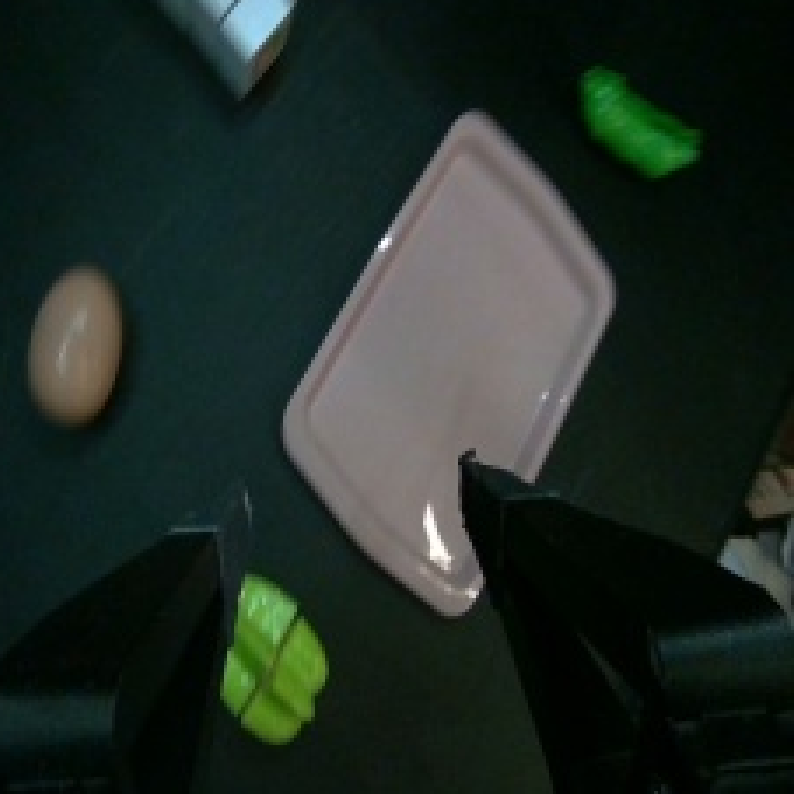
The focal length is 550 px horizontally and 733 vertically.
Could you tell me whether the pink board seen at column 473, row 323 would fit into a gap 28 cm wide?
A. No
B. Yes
B
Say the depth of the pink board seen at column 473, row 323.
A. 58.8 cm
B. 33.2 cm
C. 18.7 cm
B
